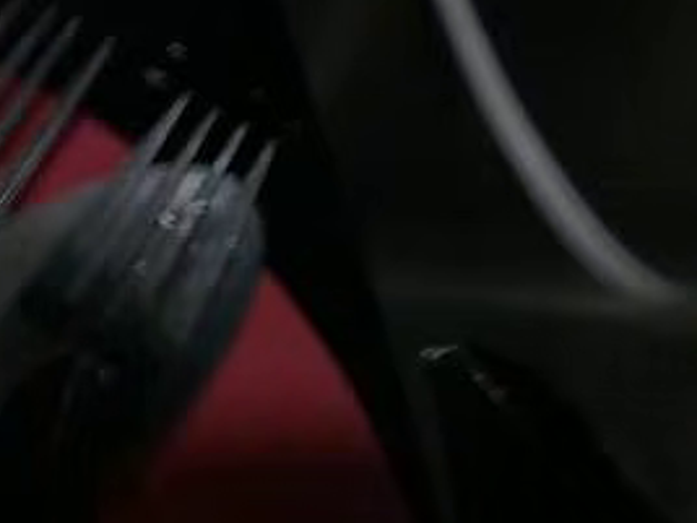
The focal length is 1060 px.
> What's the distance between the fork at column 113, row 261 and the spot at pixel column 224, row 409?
0.026 m
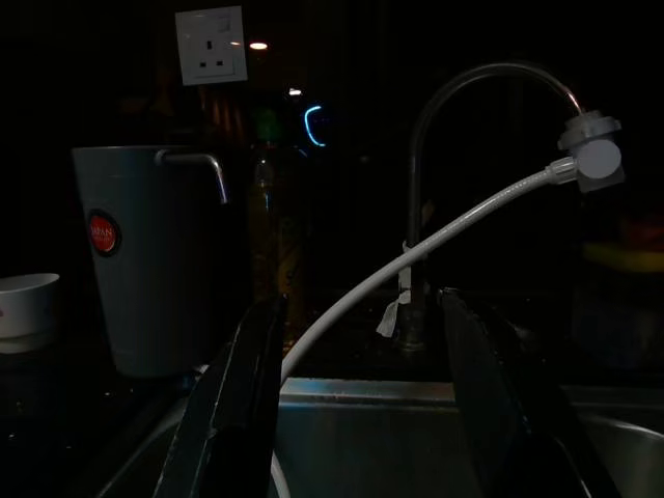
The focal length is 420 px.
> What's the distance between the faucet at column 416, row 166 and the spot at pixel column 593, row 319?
0.254 m
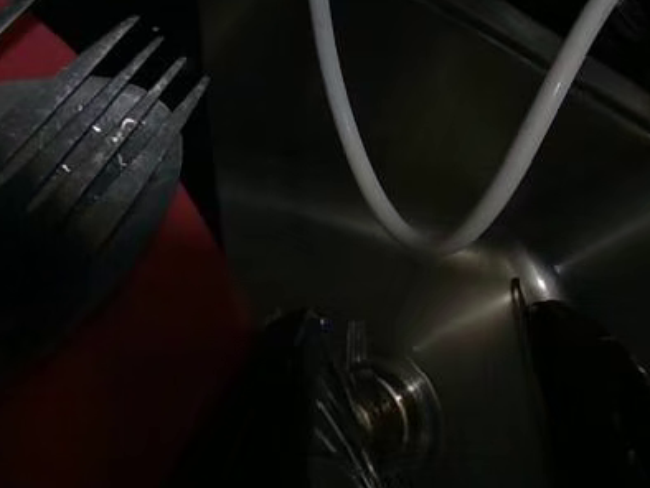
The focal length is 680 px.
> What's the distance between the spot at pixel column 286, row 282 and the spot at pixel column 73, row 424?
0.360 m
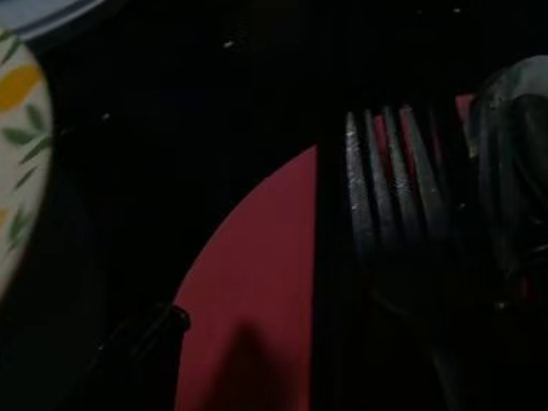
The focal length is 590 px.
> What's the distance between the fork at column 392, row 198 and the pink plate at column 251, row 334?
0.048 m
